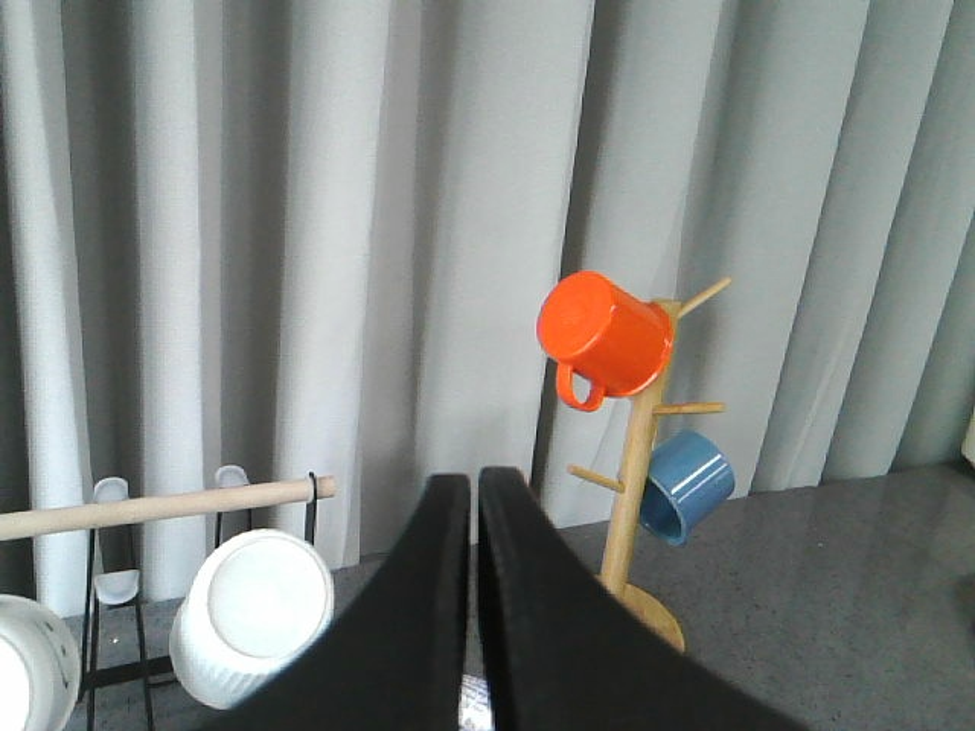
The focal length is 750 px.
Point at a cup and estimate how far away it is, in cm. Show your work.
Position in the image: (604, 335)
Edge pixels: (580, 273), (630, 395)
Size in the image = √((630 - 580)² + (395 - 273)²) = 132 px
Physical size ≈ 9.2 cm
Distance = focal length × physical size / size in the image = 750 × 9.2 / 132 = 52.3 cm
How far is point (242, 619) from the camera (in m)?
0.397
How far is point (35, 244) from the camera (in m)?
0.488
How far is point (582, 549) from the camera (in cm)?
75.4
